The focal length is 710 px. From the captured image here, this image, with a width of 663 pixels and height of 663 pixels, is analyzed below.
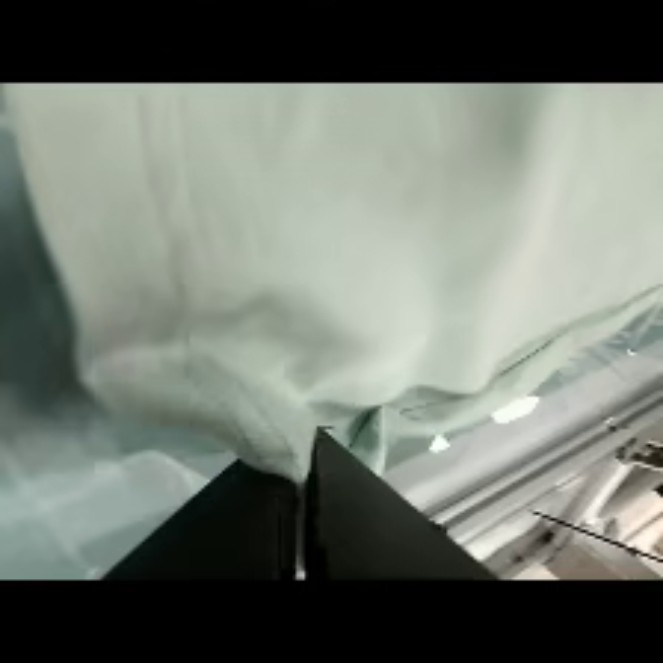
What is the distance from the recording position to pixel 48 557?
6.40 inches
